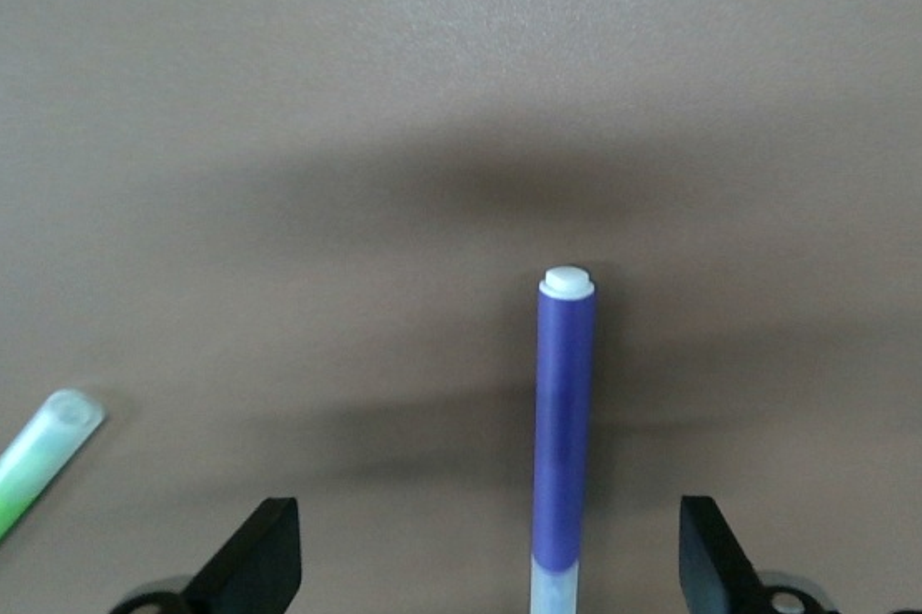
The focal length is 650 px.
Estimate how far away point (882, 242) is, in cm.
18.0
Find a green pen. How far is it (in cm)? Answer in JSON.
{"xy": [69, 418], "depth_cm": 19.6}
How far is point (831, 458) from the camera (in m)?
0.200
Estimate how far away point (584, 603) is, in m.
0.218
